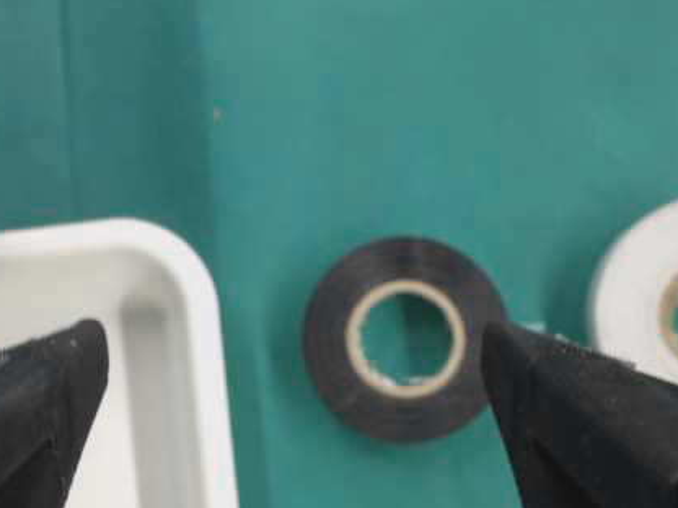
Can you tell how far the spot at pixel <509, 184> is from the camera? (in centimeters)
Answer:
Around 35.1 cm
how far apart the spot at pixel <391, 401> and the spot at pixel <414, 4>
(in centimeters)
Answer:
Around 13.5 cm
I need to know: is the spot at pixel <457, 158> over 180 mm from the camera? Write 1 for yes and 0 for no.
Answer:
1
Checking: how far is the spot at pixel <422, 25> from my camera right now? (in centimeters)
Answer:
Around 35.7 cm
